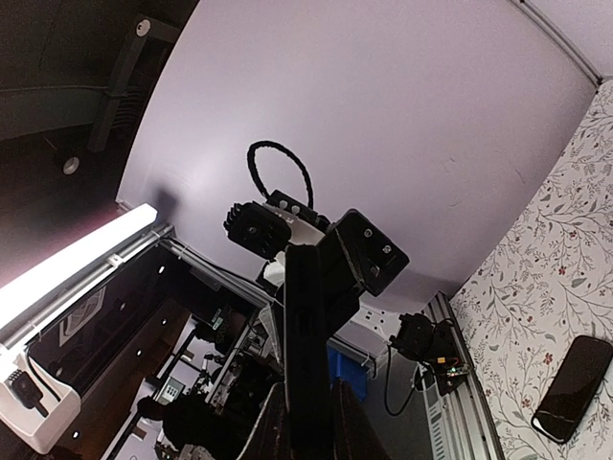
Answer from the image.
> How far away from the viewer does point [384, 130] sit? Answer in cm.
70.8 cm, roughly.
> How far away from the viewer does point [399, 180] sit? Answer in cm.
74.3 cm, roughly.
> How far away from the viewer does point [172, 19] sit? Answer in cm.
254.0 cm, roughly.
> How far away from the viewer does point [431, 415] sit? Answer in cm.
55.8 cm, roughly.
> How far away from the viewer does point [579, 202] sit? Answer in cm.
47.8 cm, roughly.
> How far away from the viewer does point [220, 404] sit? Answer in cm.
310.7 cm, roughly.
